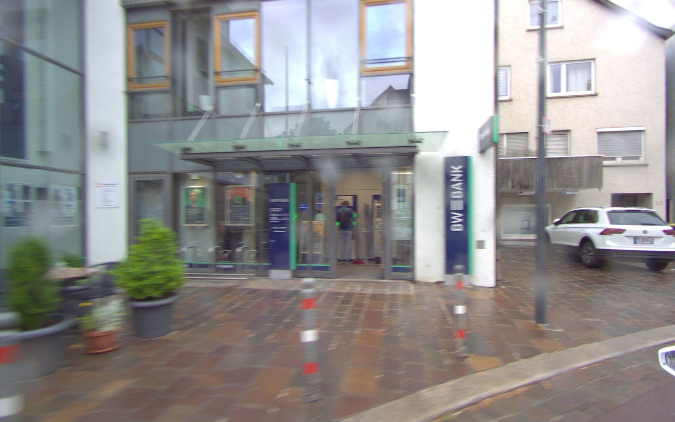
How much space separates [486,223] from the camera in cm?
680

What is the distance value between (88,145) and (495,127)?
8.92 metres

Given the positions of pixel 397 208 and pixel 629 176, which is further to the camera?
pixel 629 176

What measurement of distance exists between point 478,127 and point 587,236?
5745 mm

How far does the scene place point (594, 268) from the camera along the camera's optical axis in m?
8.72

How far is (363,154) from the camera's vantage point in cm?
723

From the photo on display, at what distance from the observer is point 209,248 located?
695cm

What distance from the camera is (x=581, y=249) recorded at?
9714mm

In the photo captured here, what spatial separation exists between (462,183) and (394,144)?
1.71m

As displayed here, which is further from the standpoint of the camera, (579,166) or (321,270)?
(579,166)

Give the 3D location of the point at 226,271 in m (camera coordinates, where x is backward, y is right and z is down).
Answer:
(-7.38, -2.41, 1.18)

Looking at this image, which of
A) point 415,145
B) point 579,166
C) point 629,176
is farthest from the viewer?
point 629,176

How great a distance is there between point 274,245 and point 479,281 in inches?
165

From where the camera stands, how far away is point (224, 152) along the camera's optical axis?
21.0 ft

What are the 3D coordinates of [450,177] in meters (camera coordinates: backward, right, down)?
(-6.69, 2.13, -0.67)

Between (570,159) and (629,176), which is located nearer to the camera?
(570,159)

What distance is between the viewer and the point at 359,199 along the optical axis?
10.6 meters

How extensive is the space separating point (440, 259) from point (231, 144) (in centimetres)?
459

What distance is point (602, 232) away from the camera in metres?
8.98

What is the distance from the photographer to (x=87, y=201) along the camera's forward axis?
323 inches

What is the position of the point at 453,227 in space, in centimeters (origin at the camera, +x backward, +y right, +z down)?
(-671, 220, 26)

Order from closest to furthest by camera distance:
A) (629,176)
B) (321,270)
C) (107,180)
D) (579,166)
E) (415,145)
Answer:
1. (415,145)
2. (321,270)
3. (107,180)
4. (579,166)
5. (629,176)

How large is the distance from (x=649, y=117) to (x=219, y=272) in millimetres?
16912
